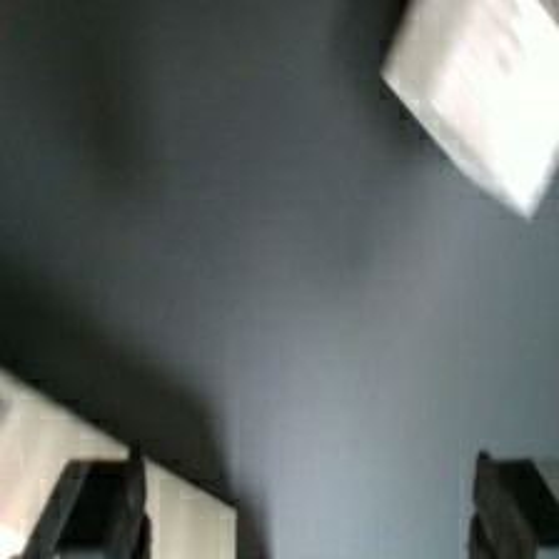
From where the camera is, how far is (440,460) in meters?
0.14

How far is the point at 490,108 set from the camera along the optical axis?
0.269 ft

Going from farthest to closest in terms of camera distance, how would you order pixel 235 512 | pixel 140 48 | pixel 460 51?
pixel 235 512 → pixel 140 48 → pixel 460 51

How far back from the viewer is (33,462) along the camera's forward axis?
0.11 meters

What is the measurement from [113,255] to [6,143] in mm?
31

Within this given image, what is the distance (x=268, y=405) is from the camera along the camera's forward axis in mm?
126

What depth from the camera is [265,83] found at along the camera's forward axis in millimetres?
107

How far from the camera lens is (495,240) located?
0.400ft

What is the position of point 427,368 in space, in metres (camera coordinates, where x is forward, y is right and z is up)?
(0.128, 0.047, -0.017)

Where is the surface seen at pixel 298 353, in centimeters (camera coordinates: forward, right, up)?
(12.3, 0.5, -1.4)

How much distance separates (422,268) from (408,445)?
36 millimetres

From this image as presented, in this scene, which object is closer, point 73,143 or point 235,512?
point 73,143

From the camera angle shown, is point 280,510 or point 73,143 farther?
point 280,510

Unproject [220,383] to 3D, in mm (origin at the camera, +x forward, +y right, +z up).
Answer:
(123, -20, -19)

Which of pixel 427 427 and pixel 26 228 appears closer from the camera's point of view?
pixel 26 228

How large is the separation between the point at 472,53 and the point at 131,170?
8.5cm

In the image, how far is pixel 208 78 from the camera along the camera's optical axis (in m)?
0.11

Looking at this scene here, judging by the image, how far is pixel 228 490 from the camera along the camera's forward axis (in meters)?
0.13

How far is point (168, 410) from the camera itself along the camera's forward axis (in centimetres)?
12.3

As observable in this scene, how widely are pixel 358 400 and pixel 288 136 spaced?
2.12 inches

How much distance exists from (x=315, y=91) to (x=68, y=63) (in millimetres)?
65

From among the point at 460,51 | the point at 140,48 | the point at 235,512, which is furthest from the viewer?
the point at 235,512
